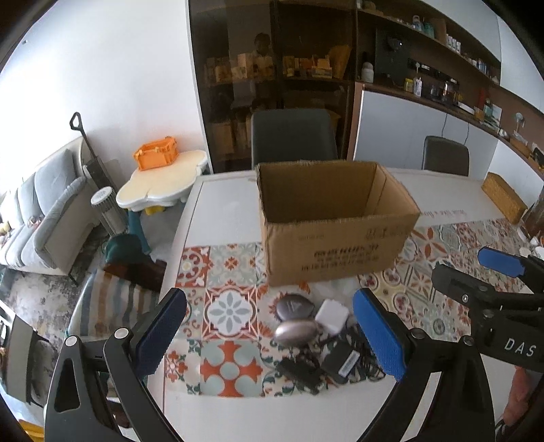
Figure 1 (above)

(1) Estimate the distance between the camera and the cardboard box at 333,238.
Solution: 25.7cm
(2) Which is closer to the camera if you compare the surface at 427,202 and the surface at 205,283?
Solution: the surface at 205,283
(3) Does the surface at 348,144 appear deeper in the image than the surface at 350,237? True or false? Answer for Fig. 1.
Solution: true
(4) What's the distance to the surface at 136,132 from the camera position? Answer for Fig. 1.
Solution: 122.4cm
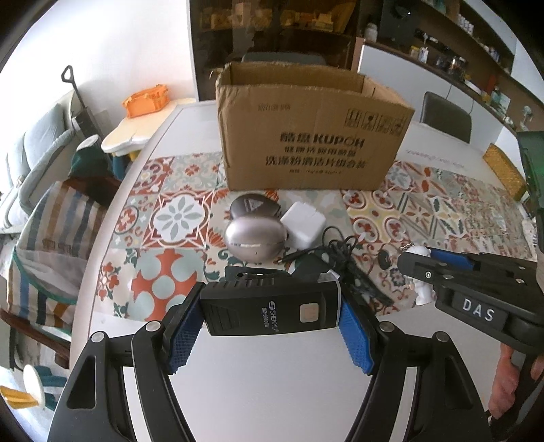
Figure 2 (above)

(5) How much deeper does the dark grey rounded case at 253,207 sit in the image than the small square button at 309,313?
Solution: 13.8cm
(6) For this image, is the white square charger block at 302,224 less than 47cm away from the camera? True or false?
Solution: true
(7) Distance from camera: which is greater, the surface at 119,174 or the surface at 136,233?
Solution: the surface at 119,174
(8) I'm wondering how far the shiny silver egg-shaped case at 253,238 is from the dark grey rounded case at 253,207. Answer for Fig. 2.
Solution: 4.7cm
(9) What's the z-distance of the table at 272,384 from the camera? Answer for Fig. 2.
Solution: 15.2cm
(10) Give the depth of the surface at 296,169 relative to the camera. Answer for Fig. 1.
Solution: 33.5cm
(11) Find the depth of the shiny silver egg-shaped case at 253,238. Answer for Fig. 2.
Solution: 19.9cm
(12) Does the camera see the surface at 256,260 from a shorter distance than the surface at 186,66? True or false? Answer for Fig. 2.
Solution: true
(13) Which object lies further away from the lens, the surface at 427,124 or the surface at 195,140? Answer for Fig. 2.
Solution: the surface at 427,124
